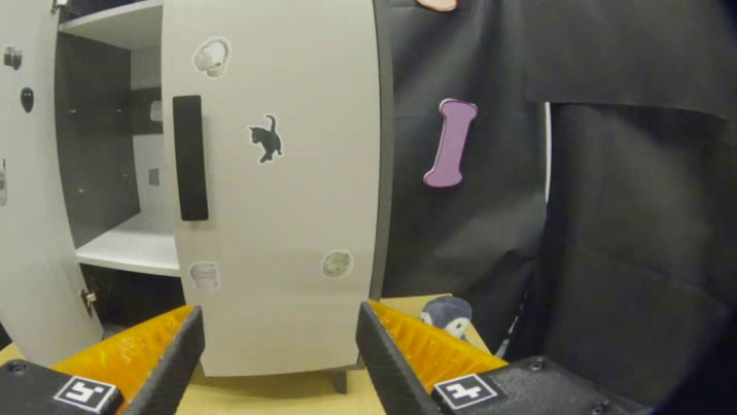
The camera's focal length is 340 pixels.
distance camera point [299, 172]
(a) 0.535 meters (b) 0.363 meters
b
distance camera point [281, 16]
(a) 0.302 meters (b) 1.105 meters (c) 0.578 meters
a
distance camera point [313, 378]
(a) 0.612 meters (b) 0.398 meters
a
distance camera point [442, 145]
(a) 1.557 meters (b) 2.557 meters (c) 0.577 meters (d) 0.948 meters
d
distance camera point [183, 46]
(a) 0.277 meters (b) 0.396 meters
a
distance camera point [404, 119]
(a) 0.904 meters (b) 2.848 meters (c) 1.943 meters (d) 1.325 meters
a
